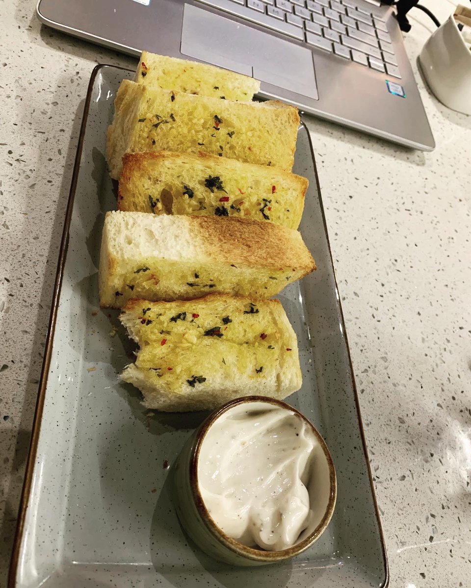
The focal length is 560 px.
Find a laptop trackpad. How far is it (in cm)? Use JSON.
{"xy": [247, 51], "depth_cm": 40.2}
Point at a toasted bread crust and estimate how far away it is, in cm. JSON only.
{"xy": [194, 176], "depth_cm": 30.3}
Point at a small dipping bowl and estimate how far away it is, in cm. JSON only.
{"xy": [209, 526], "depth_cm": 22.2}
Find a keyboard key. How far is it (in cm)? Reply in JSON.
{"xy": [361, 46], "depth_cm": 47.0}
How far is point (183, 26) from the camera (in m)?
0.39
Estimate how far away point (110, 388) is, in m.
0.27
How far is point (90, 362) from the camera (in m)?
0.27
